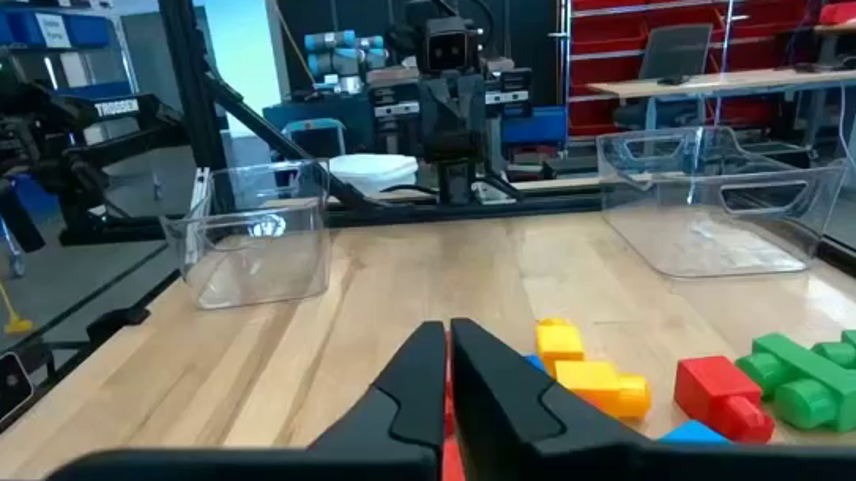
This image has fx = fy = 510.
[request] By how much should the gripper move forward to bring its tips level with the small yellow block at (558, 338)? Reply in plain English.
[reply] Along the tool axis, the small yellow block at (558, 338) sits beyond the tool tip by 9.3 in.
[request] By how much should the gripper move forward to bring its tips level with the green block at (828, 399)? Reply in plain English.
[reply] Along the tool axis, the green block at (828, 399) sits beyond the tool tip by 6.1 in.
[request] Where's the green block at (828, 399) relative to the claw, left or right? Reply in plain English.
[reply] Aligning the TCP with the green block at (828, 399) requires a shift to the right.
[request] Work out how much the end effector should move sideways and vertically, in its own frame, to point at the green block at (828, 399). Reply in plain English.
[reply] The alignment correction needed for the green block at (828, 399) in the gripper's frame is 9.8 in right and 5.2 in down.
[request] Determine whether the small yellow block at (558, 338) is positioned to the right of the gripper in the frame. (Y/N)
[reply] Y
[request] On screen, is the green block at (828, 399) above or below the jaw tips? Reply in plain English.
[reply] In the picture, the green block at (828, 399) is below the jaw tips.
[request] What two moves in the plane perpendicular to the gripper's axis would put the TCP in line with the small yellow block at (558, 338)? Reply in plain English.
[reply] To line the gripper up with the small yellow block at (558, 338) in its own frame, it should move 4.3 in right and 5.4 in down.
